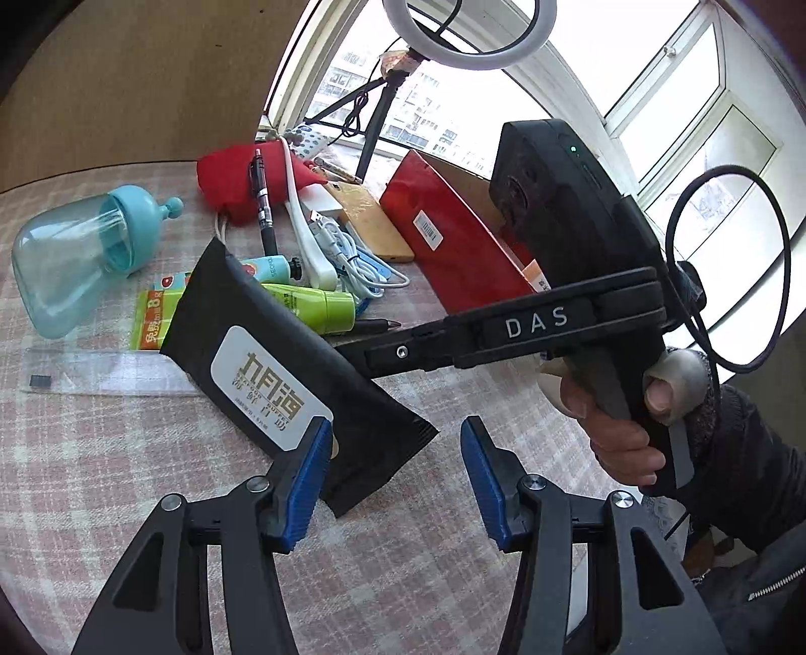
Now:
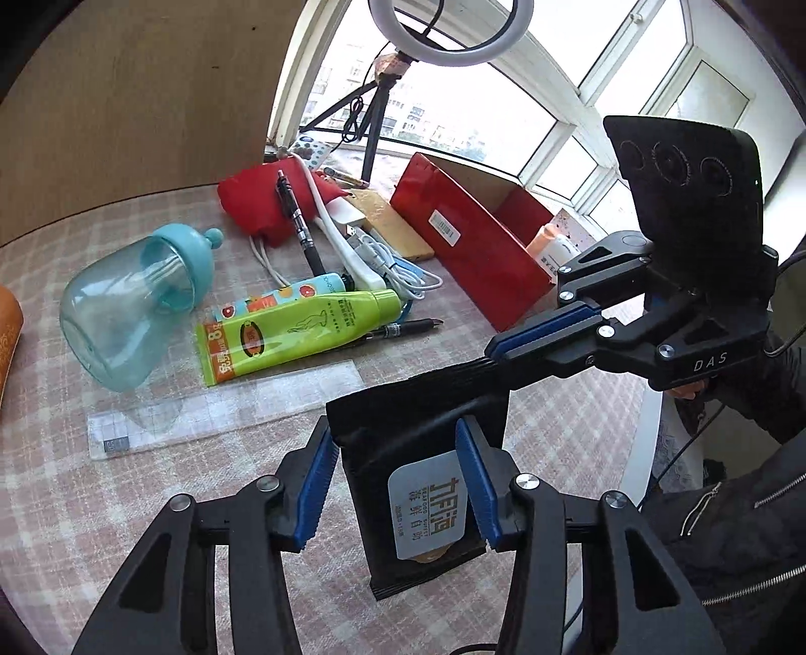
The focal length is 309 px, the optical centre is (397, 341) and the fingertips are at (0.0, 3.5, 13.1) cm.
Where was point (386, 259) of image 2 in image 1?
[347, 250]
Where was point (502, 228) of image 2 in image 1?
[494, 240]
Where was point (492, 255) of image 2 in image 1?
[481, 269]
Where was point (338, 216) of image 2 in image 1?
[312, 203]
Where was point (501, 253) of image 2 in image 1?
[491, 268]
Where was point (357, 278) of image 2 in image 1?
[308, 265]
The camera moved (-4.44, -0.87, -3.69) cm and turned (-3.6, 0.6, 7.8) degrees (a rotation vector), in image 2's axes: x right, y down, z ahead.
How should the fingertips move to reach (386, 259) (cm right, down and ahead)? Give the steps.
In image 1: (347, 250)
Lens distortion: small
Corrected for the turn = (347, 250) rotated by (3.6, -0.6, -7.8) degrees = (329, 236)
Shift in x = 329 - 386 = -57 px
Pixels from centre = 329 - 397 = -68 px
Depth = (focal length * move right - pixels from centre * move ahead) / shift = (309 * (-4.44) - (-68) * (-3.69)) / (-57) = (-1371.96 - 250.92) / (-57) = -1622.88 / (-57) = 28.5 cm
Right of the camera: about -1.1 cm
Down from the camera: about -7.7 cm
From the fingertips = (right, down, depth) - fingertips = (-1.1, -7.7, 28.5) - (0.0, 3.5, 13.1) = (-1.1, -11.2, 15.4) cm
If I closed now, would that point be between the fingertips? no
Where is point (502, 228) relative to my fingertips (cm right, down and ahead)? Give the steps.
In image 1: (494, 240)
Lens distortion: too large to triangulate
Estimated depth: about 29.3 cm
Right of the camera: about 10.9 cm
Down from the camera: about -11.8 cm
From the fingertips = (right, down, depth) - fingertips = (10.9, -11.8, 29.3) - (0.0, 3.5, 13.1) = (10.9, -15.3, 16.2) cm
If I closed now, would that point be between the fingertips? no
